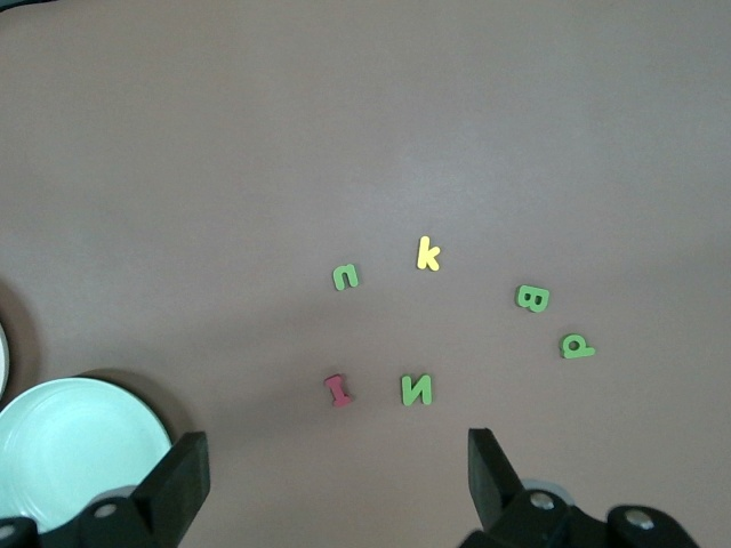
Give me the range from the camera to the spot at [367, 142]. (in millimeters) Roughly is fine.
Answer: 454 millimetres.
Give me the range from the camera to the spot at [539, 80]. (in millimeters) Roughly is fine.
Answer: 448 millimetres.
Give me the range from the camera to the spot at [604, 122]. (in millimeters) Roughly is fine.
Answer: 450 millimetres.
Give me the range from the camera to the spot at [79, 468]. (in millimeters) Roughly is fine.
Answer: 471 millimetres.
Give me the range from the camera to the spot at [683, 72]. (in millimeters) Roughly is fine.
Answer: 447 millimetres.
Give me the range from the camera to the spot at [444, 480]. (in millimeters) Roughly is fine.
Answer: 474 millimetres.
